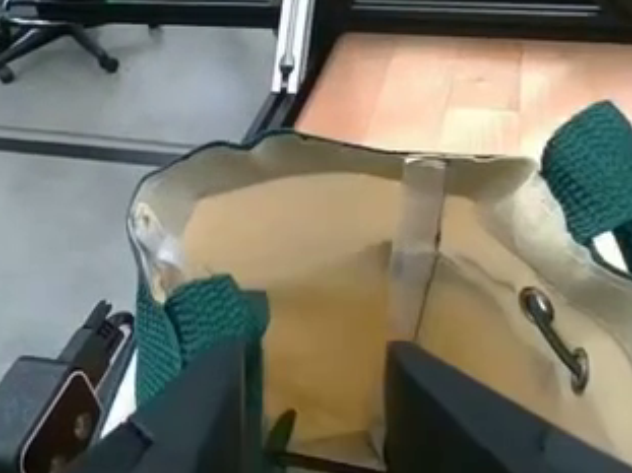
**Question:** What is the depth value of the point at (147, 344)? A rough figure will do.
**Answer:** That's 14 cm.

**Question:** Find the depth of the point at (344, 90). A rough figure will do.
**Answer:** 48 cm or so.

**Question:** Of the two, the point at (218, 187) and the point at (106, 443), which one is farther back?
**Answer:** The point at (218, 187), I'd say.

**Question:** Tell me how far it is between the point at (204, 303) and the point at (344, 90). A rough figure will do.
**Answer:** The distance is about 37 cm.

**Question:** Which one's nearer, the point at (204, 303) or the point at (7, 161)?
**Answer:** I'd say the point at (204, 303).

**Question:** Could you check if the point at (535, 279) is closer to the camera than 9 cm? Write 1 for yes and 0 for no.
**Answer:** 0

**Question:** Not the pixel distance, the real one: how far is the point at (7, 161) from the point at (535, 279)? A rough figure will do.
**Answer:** The distance is about 207 cm.

